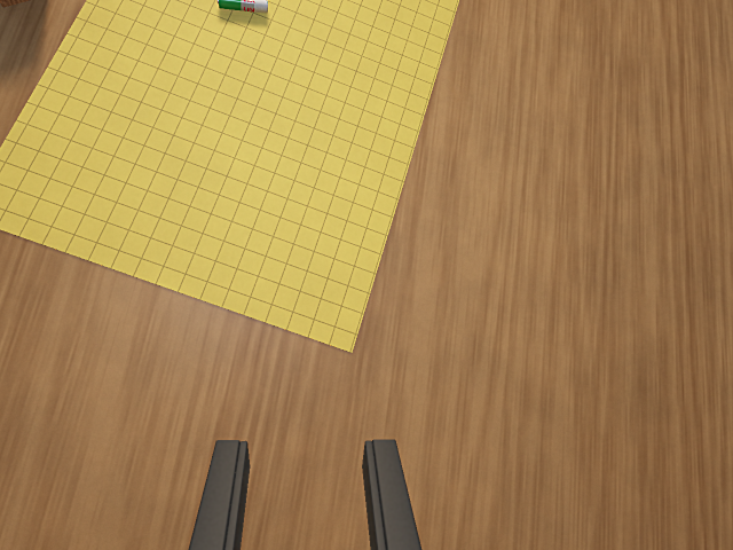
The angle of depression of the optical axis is 70°.
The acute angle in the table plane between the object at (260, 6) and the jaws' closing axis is 1°.
